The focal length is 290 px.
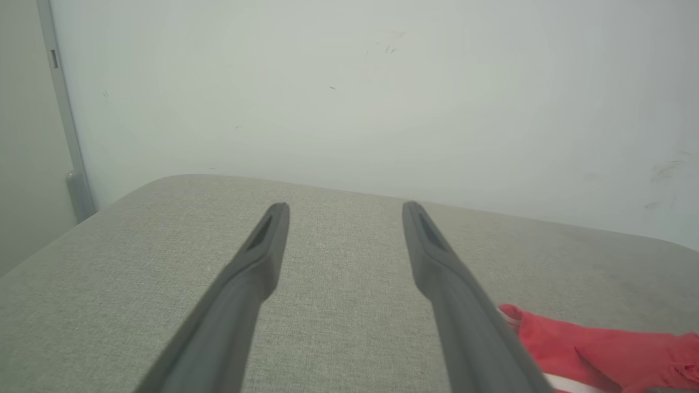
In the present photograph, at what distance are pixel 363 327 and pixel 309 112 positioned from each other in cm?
48.9

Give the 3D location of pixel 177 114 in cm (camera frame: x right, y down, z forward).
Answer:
(-38.9, -18.8, 65.1)

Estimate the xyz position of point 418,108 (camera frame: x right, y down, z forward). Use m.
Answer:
(0.151, -0.192, 0.616)

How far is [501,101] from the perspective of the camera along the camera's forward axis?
601mm

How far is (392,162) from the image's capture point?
67.1 cm

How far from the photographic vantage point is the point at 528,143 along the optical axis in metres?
0.64

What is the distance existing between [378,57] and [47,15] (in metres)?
0.69

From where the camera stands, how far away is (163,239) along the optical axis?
335mm

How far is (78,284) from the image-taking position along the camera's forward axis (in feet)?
0.88

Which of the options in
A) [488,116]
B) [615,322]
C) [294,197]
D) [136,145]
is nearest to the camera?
[615,322]

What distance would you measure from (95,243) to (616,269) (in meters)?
0.68

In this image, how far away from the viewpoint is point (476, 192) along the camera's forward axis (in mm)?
697

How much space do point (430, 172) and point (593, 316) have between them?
0.43m

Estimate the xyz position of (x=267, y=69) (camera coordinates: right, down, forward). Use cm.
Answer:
(-17.1, -26.6, 59.7)

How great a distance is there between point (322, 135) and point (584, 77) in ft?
1.89

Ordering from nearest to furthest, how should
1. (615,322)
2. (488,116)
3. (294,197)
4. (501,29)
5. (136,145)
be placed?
(615,322) < (294,197) < (501,29) < (488,116) < (136,145)

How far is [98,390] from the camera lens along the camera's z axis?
0.19m

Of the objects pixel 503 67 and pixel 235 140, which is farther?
pixel 235 140

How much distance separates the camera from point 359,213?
448 mm

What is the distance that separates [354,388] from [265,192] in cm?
33.2

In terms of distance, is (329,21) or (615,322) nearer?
(615,322)

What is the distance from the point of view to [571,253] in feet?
1.36

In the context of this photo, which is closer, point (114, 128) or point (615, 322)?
point (615, 322)
